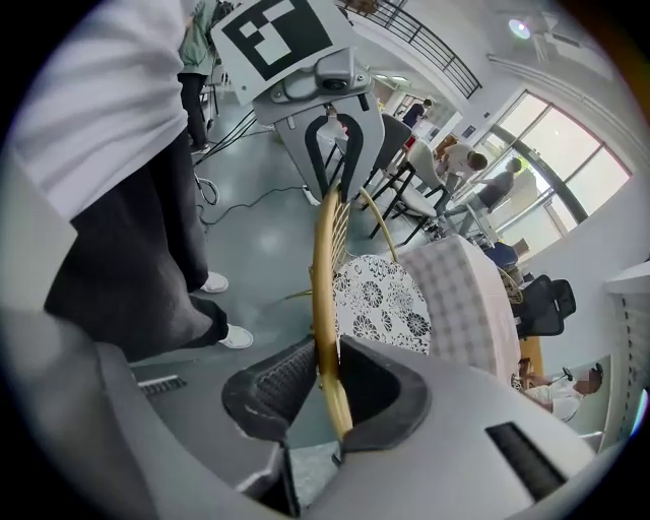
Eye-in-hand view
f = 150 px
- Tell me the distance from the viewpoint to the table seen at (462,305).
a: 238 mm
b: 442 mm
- b
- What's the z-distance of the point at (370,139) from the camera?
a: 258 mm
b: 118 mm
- b
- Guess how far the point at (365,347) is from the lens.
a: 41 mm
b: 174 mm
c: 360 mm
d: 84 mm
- d
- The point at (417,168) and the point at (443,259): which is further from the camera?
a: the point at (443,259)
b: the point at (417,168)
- b
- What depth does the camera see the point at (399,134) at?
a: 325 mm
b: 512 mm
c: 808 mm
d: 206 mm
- c
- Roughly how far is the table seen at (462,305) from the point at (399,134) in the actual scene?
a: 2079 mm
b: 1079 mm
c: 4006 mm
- b
